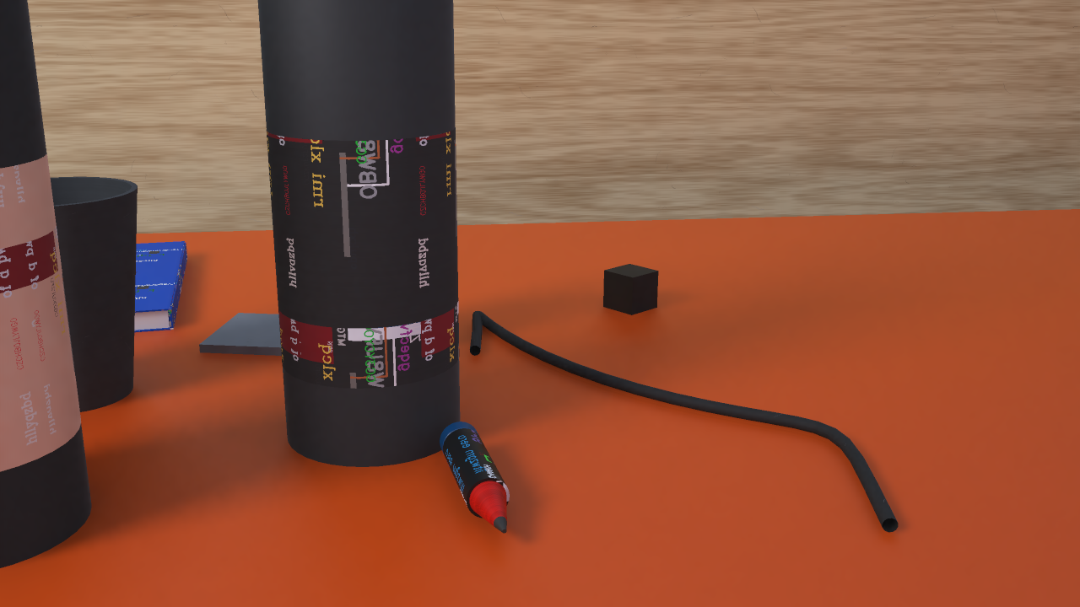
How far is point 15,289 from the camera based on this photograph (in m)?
0.400

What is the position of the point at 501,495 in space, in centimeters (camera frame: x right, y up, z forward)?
(-1.6, -8.1, 44.8)

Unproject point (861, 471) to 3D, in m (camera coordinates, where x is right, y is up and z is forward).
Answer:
(0.148, -0.078, 0.492)

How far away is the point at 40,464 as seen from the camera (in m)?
0.421

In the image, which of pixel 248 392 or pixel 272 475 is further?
pixel 248 392

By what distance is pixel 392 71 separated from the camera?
0.458 m

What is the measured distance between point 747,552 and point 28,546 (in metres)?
0.287

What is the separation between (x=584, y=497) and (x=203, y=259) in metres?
0.520

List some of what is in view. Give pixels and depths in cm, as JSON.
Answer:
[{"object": "cube", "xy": [630, 289], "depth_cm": 73.7}]

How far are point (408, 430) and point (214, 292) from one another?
1.114 feet

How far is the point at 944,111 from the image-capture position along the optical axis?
1222 millimetres

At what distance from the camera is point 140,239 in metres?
0.952

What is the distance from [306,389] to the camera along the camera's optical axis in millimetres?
504

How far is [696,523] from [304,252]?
211mm

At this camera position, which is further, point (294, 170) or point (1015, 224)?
point (1015, 224)

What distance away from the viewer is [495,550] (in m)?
0.433

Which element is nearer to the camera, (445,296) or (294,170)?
(294,170)

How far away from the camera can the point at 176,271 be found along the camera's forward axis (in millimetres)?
789
